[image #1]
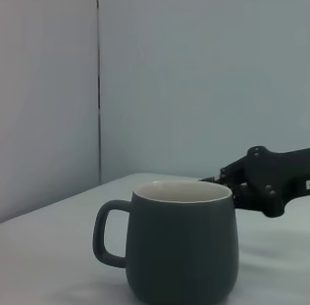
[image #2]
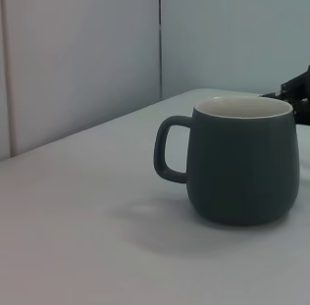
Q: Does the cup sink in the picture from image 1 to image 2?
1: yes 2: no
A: 2
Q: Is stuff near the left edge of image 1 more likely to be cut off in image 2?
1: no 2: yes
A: 1
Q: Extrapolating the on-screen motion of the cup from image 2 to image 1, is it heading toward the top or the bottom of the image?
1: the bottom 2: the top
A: 1
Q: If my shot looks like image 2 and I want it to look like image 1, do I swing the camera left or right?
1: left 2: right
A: 2
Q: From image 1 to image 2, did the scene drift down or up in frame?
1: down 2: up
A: 2
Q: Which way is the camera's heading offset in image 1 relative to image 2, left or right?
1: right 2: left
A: 1
